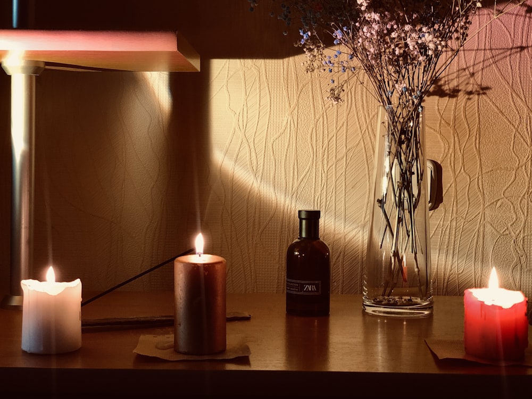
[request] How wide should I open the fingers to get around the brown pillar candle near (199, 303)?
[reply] About 5.9 centimetres
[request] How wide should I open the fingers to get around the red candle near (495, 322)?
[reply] About 7.3 centimetres
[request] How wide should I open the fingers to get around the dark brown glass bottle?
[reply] About 6.2 centimetres
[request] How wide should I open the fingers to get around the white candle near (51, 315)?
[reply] About 6.8 centimetres
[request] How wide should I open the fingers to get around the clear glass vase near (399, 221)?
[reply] About 8.2 centimetres
